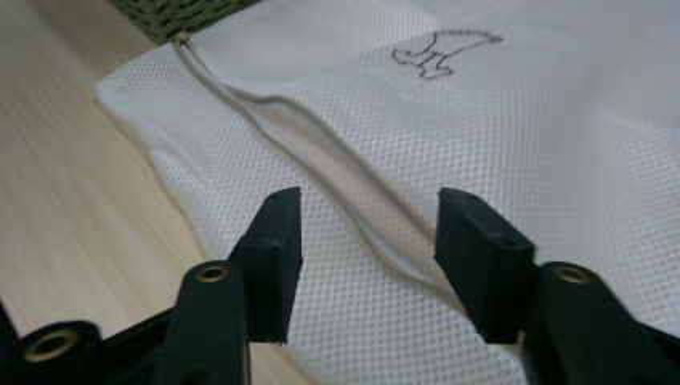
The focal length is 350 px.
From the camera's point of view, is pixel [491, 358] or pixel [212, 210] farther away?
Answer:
pixel [212, 210]
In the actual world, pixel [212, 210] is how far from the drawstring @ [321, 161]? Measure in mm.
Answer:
68 mm
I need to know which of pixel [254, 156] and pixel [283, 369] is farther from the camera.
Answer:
pixel [254, 156]
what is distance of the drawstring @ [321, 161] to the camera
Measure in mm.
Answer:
203 mm
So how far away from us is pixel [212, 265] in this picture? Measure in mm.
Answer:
70 mm
